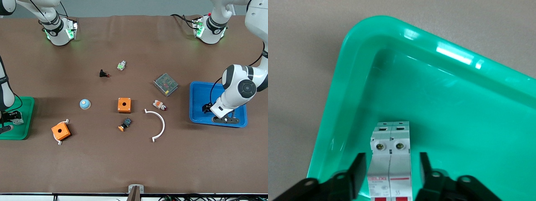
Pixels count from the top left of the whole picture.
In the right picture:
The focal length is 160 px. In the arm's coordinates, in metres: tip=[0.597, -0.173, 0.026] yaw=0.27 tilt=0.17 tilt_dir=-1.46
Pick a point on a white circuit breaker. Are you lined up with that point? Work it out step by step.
White circuit breaker: pixel (391, 161)
Where the gripper would land: (392, 160)
Gap right in the picture ≈ 0.001 m
Gap up in the picture ≈ 0.016 m
Picture right, in the arm's axes = (cos(yaw), sin(yaw)) = (cos(0.27), sin(0.27)) = (0.964, 0.267)
Picture up, in the arm's axes = (-sin(yaw), cos(yaw)) = (-0.267, 0.964)
Move = gap right * picture right + gap up * picture up = 0.001 * (0.964, 0.267) + 0.016 * (-0.267, 0.964) = (-0.003, 0.016) m
New position = tip + move = (0.597, -0.173) + (-0.003, 0.016) = (0.594, -0.157) m
Distance to move = sqrt((-0.003)^2 + 0.016^2) = 0.016 m
Lined up (within 0.02 m)? 0.016 < 0.02, so yes
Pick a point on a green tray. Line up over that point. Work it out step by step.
Green tray: pixel (373, 36)
Where the gripper would land: (392, 160)
Gap right in the picture ≈ -0.013 m
Gap up in the picture ≈ 0.118 m
Picture right, in the arm's axes = (cos(yaw), sin(yaw)) = (cos(0.27), sin(0.27)) = (0.964, 0.267)
Picture up, in the arm's axes = (-sin(yaw), cos(yaw)) = (-0.267, 0.964)
Move = gap right * picture right + gap up * picture up = -0.013 * (0.964, 0.267) + 0.118 * (-0.267, 0.964) = (-0.044, 0.110) m
New position = tip + move = (0.597, -0.173) + (-0.044, 0.110) = (0.553, -0.063) m
Distance to move = sqrt((-0.044)^2 + 0.110^2) = 0.118 m
Lined up before the move (within 0.02 m)? 0.118 >= 0.02, so no
